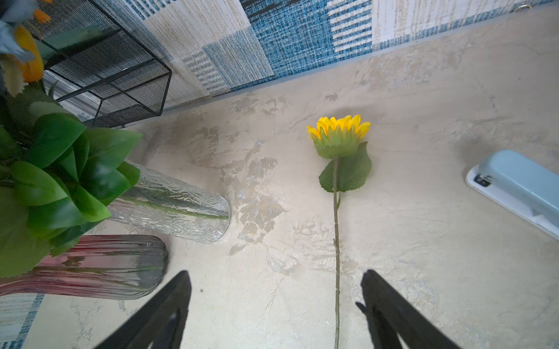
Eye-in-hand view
> How far from the camera would you say the small sunflower at [336, 136] is (millimetres)?
It's roughly 270 millimeters from the lens.
